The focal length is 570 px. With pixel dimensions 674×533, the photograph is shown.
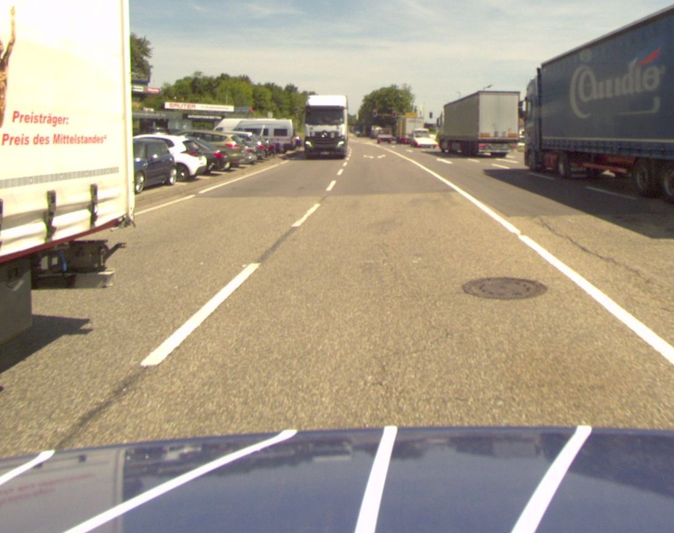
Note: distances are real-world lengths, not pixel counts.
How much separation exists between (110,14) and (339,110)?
29.9 metres

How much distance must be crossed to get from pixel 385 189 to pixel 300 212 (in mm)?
4553

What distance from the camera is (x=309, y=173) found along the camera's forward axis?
24107 millimetres

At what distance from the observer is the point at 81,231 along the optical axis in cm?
425

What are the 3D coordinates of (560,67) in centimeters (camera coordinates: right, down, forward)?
(723, -632, 1709)

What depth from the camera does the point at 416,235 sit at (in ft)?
30.7

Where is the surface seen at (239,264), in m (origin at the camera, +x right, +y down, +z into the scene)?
(-1.27, -0.06, 7.93)

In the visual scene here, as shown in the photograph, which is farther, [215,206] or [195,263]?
[215,206]

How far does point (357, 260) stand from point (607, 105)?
964 centimetres

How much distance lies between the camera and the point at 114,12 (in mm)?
4470

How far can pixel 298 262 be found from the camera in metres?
7.89

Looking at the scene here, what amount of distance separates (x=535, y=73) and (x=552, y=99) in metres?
3.41

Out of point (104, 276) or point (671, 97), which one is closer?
point (104, 276)

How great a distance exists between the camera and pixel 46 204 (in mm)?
3861

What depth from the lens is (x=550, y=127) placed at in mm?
18683

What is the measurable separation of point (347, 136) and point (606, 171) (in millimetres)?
20263

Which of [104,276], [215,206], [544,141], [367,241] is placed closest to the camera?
[104,276]

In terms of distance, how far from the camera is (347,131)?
33504 millimetres

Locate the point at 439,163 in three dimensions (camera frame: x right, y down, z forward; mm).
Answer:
(4752, -4720, 25823)

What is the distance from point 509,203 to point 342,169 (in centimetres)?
1440

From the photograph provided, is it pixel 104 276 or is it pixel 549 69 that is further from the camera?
pixel 549 69

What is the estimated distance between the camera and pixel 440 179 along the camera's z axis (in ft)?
58.8

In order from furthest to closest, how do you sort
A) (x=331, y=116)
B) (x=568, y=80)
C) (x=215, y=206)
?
(x=331, y=116) → (x=568, y=80) → (x=215, y=206)
